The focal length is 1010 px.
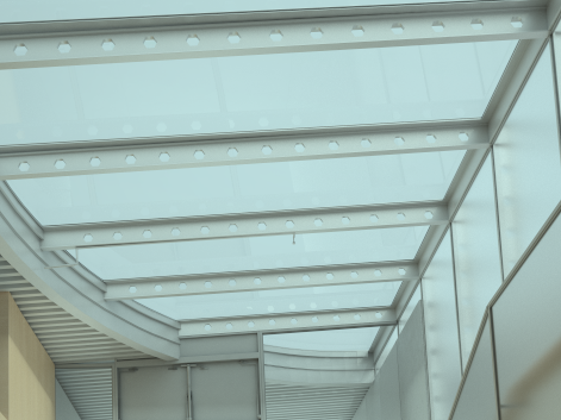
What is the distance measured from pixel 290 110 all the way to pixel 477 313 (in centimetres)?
267

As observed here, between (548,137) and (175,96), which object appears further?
(175,96)

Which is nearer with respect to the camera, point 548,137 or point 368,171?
point 548,137

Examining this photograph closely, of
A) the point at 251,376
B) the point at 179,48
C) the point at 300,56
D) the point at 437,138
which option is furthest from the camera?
the point at 251,376

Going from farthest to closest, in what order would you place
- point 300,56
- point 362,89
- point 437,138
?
point 437,138 > point 362,89 > point 300,56

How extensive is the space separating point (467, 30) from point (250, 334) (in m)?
6.98

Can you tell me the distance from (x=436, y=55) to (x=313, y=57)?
0.99 meters

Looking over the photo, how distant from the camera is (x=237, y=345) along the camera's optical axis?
14096mm

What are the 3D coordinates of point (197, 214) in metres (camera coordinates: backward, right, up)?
(-11.00, -0.86, -0.07)

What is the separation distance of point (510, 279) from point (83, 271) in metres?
9.08

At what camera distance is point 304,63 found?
862 centimetres

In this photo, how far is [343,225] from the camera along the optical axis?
11173mm

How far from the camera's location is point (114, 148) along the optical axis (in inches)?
372

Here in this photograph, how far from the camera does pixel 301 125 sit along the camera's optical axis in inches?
374

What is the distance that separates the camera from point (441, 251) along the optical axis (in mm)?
11688

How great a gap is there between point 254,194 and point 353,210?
1178mm

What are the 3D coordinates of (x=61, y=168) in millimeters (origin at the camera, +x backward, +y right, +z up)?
(-9780, -1982, 334)

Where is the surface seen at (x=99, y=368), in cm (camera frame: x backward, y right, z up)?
(-1385, -247, -210)

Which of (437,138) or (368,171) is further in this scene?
(368,171)

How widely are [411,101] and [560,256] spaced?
647 centimetres

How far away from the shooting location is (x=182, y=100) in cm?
894

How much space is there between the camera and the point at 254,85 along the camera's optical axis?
8837mm

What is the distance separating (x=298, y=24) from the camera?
26.4ft
